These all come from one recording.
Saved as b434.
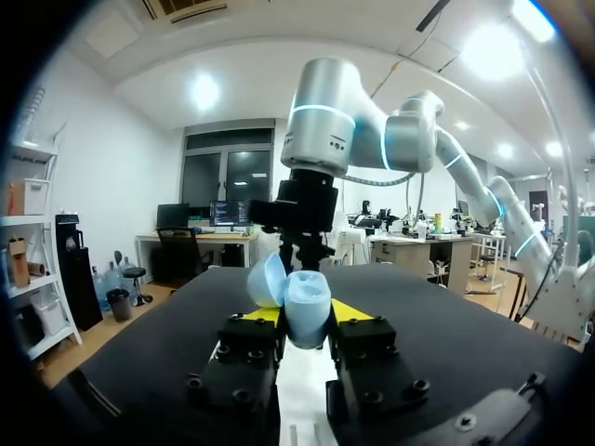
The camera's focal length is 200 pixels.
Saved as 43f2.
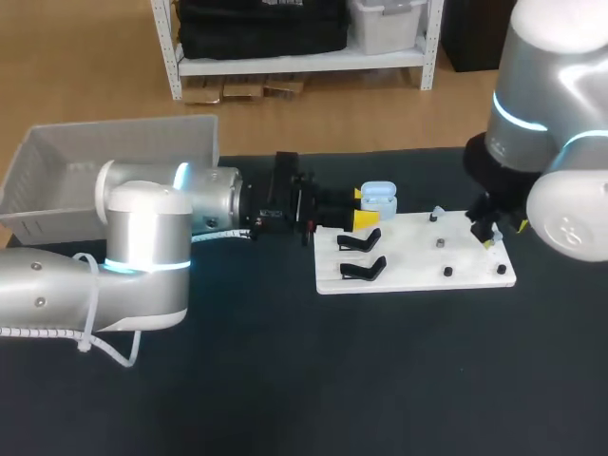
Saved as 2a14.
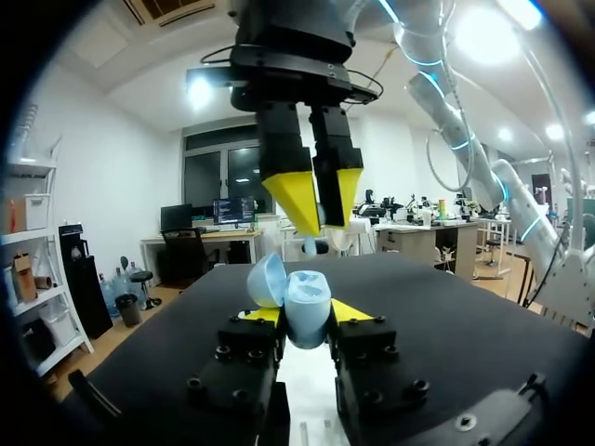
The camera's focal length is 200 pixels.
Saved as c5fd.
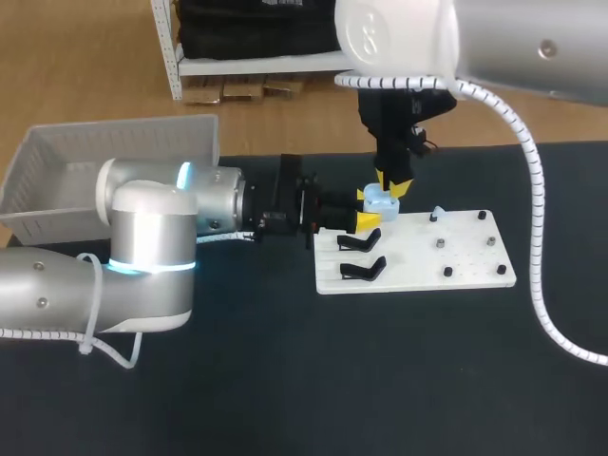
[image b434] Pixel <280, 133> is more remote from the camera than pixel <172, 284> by 62 cm.
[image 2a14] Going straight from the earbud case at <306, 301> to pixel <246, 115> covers 332 cm.
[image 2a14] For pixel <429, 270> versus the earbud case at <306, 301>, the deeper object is pixel <429, 270>.
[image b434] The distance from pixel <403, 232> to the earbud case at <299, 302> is 230 cm.
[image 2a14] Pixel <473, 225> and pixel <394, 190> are 146 cm apart.
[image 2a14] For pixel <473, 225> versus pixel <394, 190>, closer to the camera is pixel <473, 225>.
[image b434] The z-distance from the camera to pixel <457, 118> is 199 cm.
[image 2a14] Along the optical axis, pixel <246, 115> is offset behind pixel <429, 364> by 254 cm.
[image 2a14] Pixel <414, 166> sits 274 cm from the camera.
